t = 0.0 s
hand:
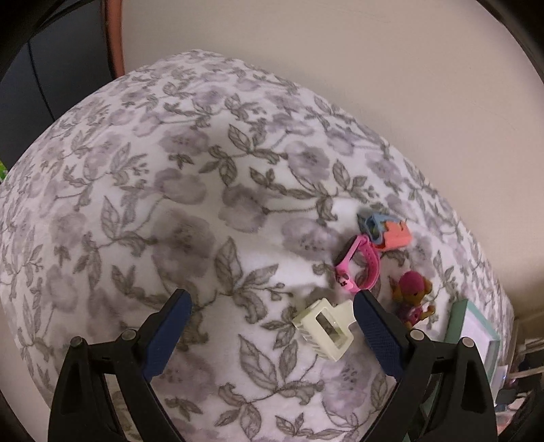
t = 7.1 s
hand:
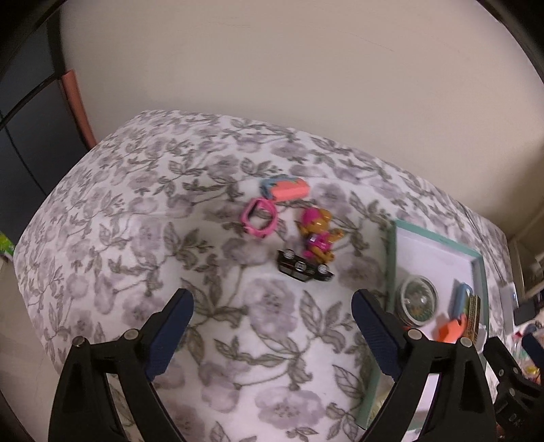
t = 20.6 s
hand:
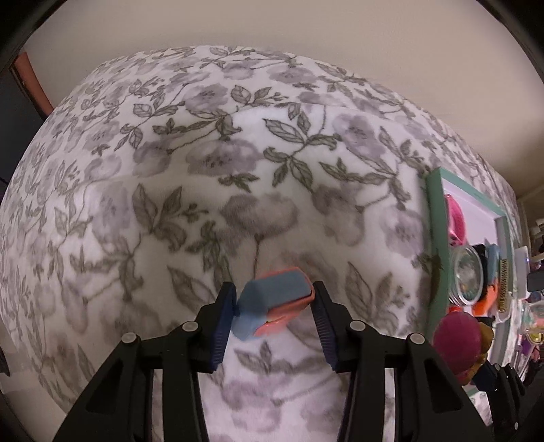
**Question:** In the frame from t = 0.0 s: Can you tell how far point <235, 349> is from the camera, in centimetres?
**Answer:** 16.2 cm

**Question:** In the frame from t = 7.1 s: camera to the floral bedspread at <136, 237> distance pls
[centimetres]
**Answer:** 28.2 cm

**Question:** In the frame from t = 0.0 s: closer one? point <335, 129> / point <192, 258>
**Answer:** Point <192, 258>

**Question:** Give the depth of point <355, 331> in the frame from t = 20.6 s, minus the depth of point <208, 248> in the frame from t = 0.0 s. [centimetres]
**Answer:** -11.6 cm

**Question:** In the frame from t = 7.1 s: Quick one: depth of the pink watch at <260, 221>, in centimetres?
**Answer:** 30.7 cm

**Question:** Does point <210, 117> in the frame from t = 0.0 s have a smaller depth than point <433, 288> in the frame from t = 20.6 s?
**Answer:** No

